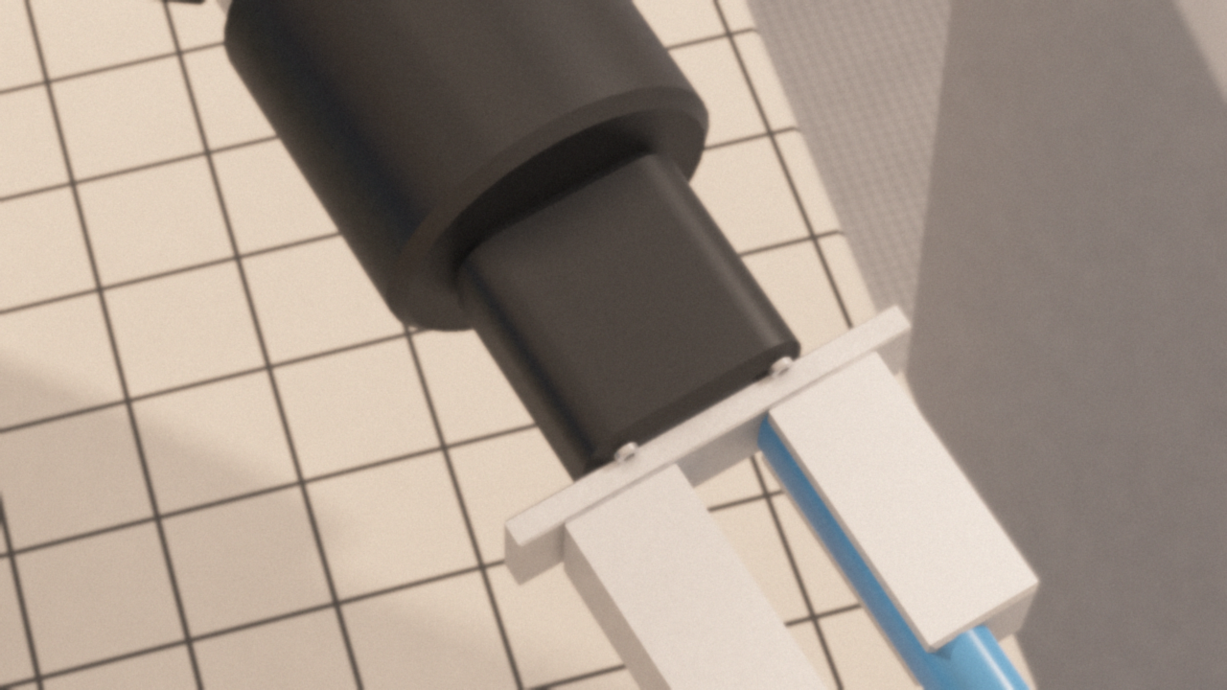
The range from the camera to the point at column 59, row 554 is 84 centimetres.
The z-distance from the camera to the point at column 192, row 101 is 93 centimetres.
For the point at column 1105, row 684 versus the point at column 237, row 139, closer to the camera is the point at column 237, row 139.
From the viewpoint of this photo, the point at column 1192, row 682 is 142 centimetres away.
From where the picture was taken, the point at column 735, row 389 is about 61 centimetres away.
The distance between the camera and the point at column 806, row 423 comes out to 61 centimetres.
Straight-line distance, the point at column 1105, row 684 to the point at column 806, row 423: 97 centimetres.
